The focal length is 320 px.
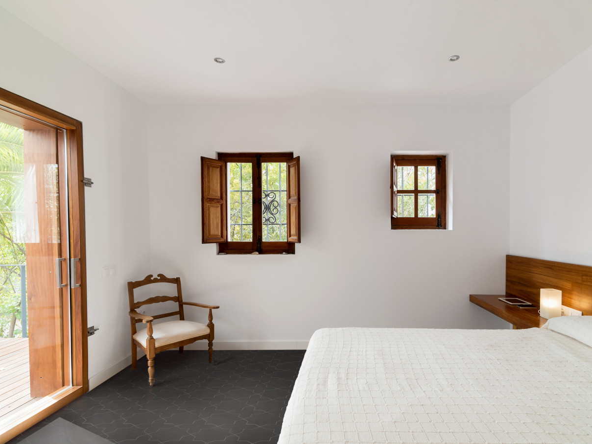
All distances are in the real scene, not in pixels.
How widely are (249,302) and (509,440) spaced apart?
298 centimetres

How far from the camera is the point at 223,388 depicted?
287cm

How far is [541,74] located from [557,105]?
0.34 meters

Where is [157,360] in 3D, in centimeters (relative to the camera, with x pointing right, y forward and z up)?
(-147, 354, -148)

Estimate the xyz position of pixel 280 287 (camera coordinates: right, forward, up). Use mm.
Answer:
(-169, 3777, -759)

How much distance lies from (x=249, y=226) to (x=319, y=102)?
5.46ft

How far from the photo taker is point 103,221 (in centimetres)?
311

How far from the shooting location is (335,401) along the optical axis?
1392 mm

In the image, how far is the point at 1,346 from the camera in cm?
230

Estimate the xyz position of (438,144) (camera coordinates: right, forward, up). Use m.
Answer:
(1.66, 3.67, 0.91)

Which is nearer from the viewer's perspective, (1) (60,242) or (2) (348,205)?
(1) (60,242)

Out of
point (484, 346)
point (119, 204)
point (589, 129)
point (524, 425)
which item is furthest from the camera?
point (119, 204)

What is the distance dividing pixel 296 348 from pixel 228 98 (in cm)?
292

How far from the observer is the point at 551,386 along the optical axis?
1463 millimetres

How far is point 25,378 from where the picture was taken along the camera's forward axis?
253cm

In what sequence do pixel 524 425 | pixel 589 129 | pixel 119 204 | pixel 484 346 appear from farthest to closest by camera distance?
1. pixel 119 204
2. pixel 589 129
3. pixel 484 346
4. pixel 524 425

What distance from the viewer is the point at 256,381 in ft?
9.74

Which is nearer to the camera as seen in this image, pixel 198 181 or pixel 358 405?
pixel 358 405

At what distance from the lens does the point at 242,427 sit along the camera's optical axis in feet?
7.51

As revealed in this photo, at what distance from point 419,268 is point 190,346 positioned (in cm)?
282

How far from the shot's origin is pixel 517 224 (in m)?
3.48

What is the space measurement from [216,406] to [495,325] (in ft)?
10.2
